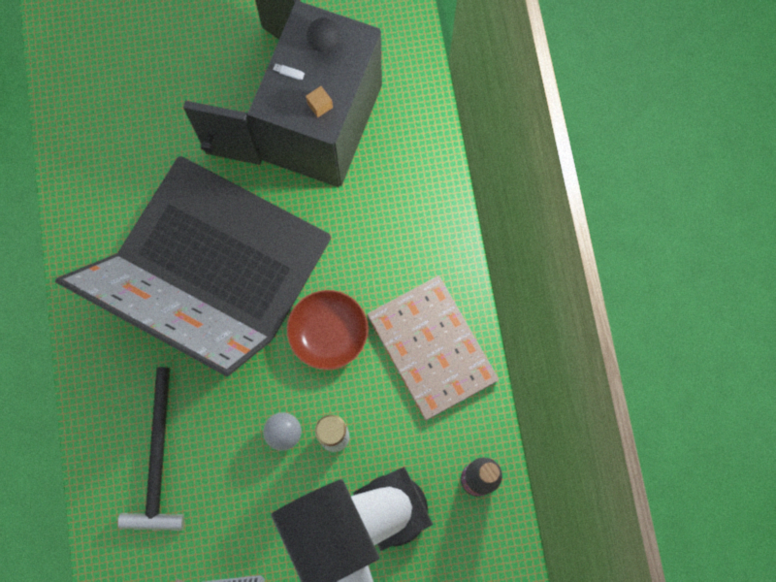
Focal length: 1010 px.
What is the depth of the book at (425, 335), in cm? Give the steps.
Actual size ≈ 21.9 cm
Edges: (403, 294), (461, 399)
Size in the image = √((461 - 403)² + (399 - 294)²) = 120 px
Distance from the camera = focal length · actual size / size in the image = 1010 · 21.9 / 120 = 184.3 cm
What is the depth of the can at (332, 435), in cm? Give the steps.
Actual size ≈ 6.1 cm
Edges: (323, 416), (340, 449)
Size in the image = √((340 - 323)² + (449 - 416)²) = 37 px
Distance from the camera = focal length · actual size / size in the image = 1010 · 6.1 / 37 = 166.5 cm
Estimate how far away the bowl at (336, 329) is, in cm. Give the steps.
Actual size ≈ 14.5 cm
Edges: (287, 329), (367, 329)
Size in the image = 367 - 287 = 80 px
Distance from the camera = focal length · actual size / size in the image = 1010 · 14.5 / 80 = 183.1 cm
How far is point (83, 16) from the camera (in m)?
2.006
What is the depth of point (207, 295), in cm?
186.4
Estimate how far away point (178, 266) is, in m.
1.876
